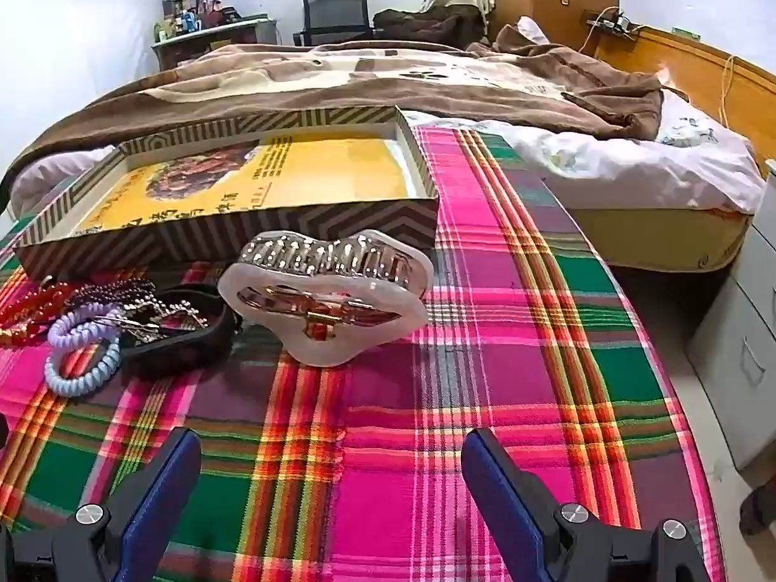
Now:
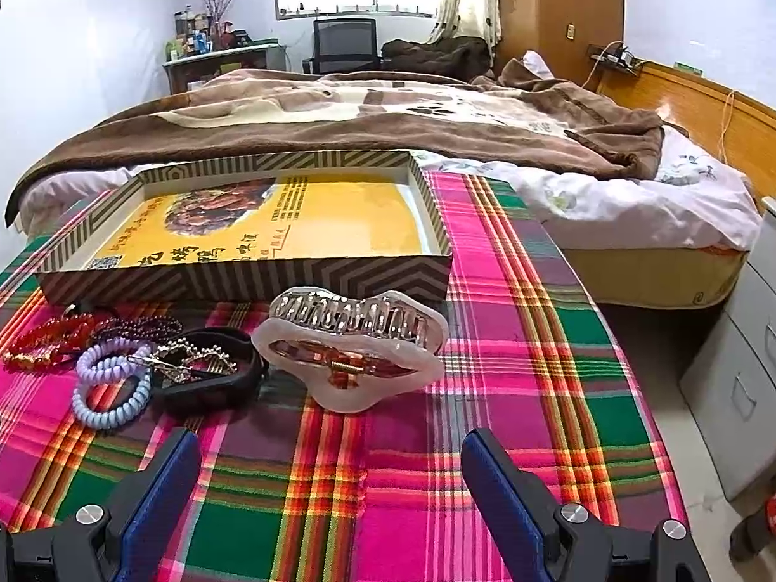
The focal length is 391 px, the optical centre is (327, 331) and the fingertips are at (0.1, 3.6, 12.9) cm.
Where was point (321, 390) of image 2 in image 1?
[296, 343]
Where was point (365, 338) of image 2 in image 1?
[337, 279]
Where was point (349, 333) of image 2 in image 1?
[320, 275]
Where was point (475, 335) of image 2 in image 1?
[467, 282]
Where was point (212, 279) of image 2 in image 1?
[186, 237]
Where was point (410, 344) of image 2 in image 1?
[388, 284]
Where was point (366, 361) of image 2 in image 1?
[345, 311]
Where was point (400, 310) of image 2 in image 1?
[378, 250]
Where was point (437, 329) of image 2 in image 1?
[421, 271]
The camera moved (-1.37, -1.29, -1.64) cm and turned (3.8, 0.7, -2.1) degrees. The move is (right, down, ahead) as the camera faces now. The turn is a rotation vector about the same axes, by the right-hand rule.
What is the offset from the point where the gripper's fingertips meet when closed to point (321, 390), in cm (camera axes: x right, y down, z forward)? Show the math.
In image 1: (296, 343)
Lens distortion: small
Corrected for the turn = (296, 343) rotated by (-3.8, -0.7, 2.1) degrees = (290, 368)
Parallax in x = 290 - 321 = -31 px
Pixels from centre = 290 - 327 = -37 px
Depth = (focal length · move right - pixels from centre · move ahead) / parallax = (391 · (-1.37) - (-37) · (-1.64)) / (-31) = (-535.67 - 60.68) / (-31) = -596.35 / (-31) = 19.2 cm
Right of the camera = (x - centre x) · depth / focal length = (321 - 327) · 19.2 / 391 = -0.3 cm
Down from the camera = (y - centre y) · depth / focal length = (390 - 331) · 19.2 / 391 = 2.9 cm
From the fingertips = (right, down, depth) - fingertips = (-0.3, 2.9, 19.2) - (0.1, 3.6, 12.9) = (-0.4, -0.7, 6.3) cm
Is that point where the fingertips would close? no
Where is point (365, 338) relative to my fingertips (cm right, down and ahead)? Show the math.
In image 1: (337, 279)
Lens distortion: small
Corrected for the turn = (337, 279) rotated by (-3.8, -0.7, 2.1) degrees = (334, 306)
Parallax in y = 306 - 338 = -32 px
Pixels from centre = 306 - 331 = -25 px
Depth = (focal length · move down - pixels from centre · move ahead) / parallax = (391 · (-1.29) - (-25) · (-1.64)) / (-32) = (-504.39 - 41) / (-32) = -545.39 / (-32) = 17.0 cm
Right of the camera = (x - centre x) · depth / focal length = (365 - 327) · 17.0 / 391 = 1.7 cm
Down from the camera = (y - centre y) · depth / focal length = (338 - 331) · 17.0 / 391 = 0.3 cm
From the fingertips = (right, down, depth) - fingertips = (1.7, 0.3, 17.0) - (0.1, 3.6, 12.9) = (1.6, -3.3, 4.1) cm
Is that point where the fingertips would close? no
